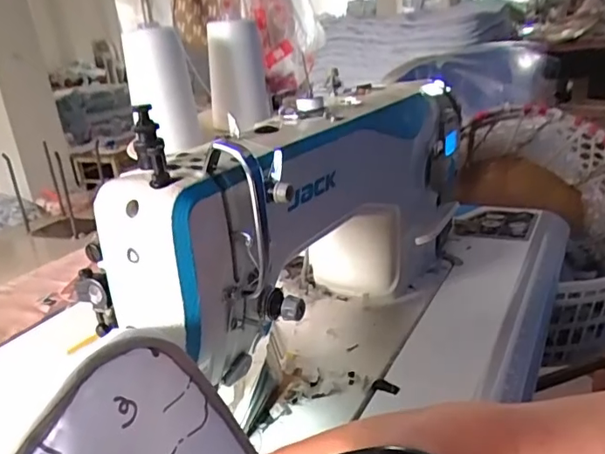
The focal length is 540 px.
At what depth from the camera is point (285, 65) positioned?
90.1cm

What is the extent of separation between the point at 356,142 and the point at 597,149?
0.749 metres

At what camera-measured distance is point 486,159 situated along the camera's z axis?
117.5 cm

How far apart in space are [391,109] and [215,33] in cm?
38.9

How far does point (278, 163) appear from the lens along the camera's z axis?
374 mm

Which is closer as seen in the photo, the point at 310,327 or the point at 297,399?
the point at 297,399

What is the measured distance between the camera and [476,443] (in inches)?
9.93

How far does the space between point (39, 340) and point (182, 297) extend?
0.369 m

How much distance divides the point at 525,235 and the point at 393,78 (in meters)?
0.629

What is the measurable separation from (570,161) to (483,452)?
1008mm

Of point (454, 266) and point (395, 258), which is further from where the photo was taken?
point (454, 266)

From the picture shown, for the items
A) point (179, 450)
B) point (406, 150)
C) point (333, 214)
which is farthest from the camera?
point (406, 150)

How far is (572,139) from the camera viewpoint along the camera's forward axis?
1.055m

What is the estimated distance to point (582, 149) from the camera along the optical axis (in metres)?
1.064

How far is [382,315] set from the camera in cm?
59.8

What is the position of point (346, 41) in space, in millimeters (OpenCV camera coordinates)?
(176, -752, 2207)

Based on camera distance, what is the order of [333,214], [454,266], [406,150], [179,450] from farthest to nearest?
[454,266]
[406,150]
[333,214]
[179,450]

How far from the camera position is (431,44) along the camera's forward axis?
2.111 m

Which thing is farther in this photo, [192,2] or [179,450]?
[192,2]

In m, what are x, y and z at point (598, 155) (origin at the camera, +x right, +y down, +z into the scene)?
(0.563, -0.135, 1.047)

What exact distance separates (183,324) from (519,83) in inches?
48.60

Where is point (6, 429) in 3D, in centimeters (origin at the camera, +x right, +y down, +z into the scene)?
(-25.6, 17.5, 44.9)

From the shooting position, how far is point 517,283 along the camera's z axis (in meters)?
0.638
